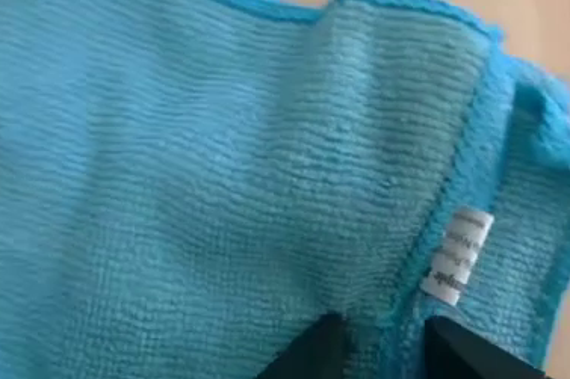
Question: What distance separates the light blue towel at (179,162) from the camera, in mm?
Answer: Close to 107 mm.

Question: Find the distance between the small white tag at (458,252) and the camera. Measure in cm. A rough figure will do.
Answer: I'd estimate 10 cm.

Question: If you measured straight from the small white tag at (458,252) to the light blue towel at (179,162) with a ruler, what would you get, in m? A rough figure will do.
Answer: Estimated: 0.06 m.

